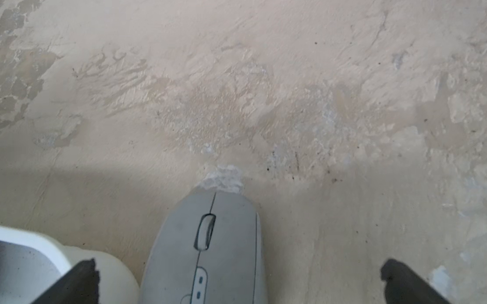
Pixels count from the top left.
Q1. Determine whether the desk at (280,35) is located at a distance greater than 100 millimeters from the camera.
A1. yes

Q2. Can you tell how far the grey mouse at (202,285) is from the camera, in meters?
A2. roughly 0.150 meters

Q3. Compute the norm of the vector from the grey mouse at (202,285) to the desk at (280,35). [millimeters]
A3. roughly 162 millimeters

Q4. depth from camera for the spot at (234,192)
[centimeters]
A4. roughly 18.1 centimeters

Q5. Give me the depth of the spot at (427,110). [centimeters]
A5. roughly 17.8 centimeters

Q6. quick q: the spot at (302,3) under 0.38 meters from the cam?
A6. yes

